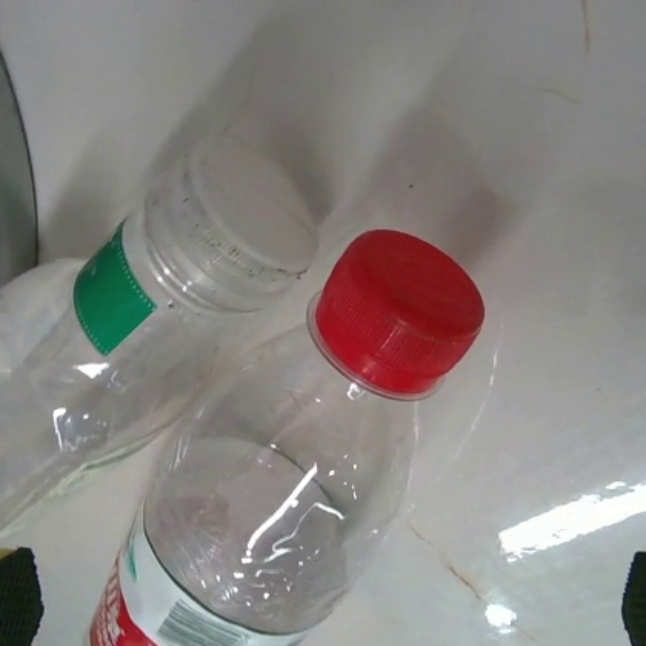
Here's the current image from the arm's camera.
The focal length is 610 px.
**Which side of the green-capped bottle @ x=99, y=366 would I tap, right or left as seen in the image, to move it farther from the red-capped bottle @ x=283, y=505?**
Right

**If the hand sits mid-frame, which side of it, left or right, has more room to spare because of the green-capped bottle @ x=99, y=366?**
Right

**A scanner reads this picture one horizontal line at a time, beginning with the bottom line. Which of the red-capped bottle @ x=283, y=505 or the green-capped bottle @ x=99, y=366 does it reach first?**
The red-capped bottle

